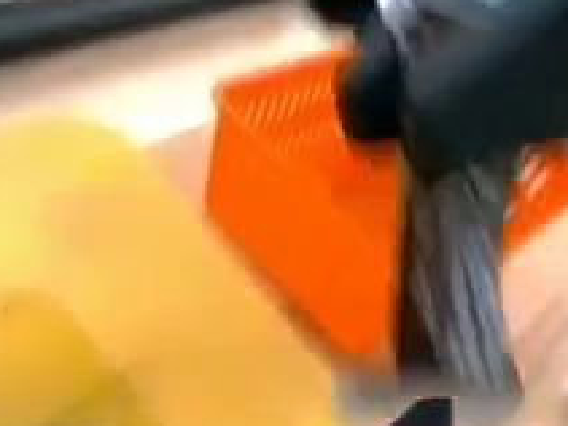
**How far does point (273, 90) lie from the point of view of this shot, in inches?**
13.6 in

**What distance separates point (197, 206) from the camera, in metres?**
0.359 m

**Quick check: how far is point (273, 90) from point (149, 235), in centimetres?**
10.1 cm

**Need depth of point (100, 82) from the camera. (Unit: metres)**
0.389 m

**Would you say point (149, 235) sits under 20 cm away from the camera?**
no

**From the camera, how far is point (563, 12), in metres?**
0.117 m

